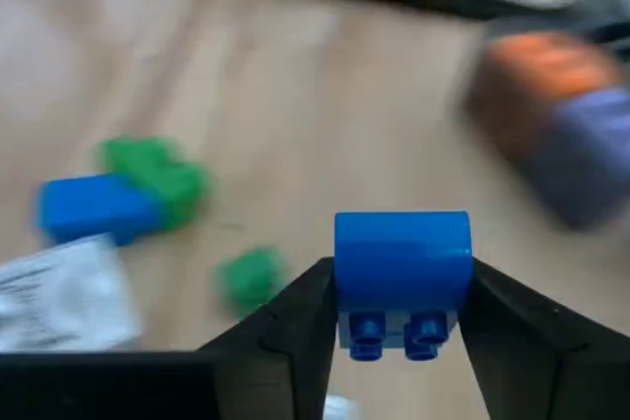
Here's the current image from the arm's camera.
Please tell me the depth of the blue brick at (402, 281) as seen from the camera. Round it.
9 centimeters
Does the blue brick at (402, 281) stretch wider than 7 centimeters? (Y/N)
N
